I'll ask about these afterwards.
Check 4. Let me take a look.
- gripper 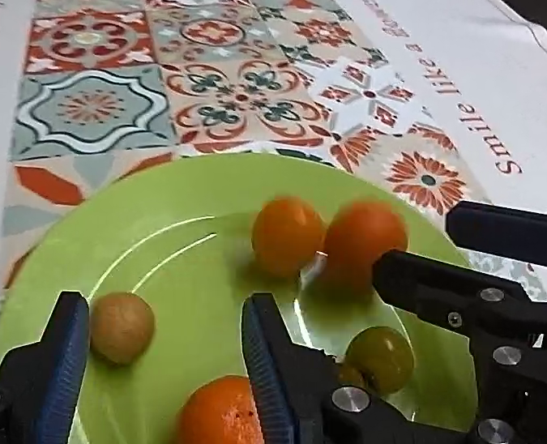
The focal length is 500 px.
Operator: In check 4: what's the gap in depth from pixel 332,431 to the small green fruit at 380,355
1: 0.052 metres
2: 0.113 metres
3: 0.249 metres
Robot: 2: 0.113 metres
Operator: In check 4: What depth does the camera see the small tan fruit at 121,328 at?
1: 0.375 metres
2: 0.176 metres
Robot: 2: 0.176 metres
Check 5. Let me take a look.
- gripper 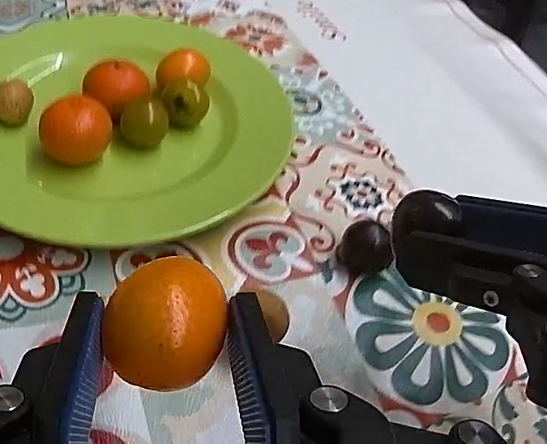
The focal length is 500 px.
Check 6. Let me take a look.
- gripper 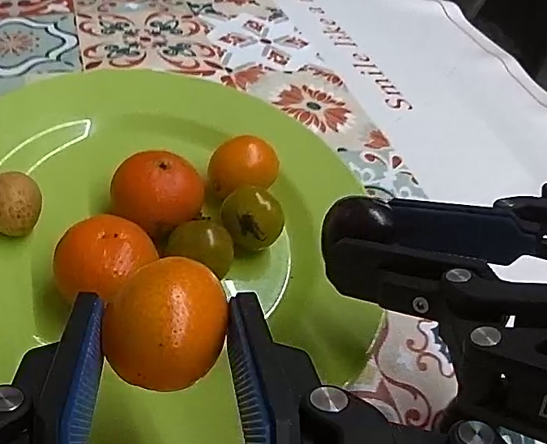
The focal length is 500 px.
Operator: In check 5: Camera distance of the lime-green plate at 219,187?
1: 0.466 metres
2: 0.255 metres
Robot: 2: 0.255 metres
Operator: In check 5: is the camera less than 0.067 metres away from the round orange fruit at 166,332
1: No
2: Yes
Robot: 1: No
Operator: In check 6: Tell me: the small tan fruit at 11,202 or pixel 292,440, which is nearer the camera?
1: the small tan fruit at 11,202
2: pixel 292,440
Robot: 2: pixel 292,440
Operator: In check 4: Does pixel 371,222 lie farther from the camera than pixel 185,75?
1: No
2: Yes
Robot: 1: No
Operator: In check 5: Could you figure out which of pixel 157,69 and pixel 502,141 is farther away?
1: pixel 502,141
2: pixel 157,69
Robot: 1: pixel 502,141
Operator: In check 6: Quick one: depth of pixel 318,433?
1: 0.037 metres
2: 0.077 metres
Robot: 2: 0.077 metres
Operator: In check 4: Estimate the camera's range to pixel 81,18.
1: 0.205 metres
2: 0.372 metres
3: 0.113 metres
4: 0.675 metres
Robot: 2: 0.372 metres
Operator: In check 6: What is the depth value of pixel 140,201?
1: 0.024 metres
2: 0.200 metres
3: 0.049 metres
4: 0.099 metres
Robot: 2: 0.200 metres
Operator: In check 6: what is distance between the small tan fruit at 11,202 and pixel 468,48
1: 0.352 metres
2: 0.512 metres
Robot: 2: 0.512 metres
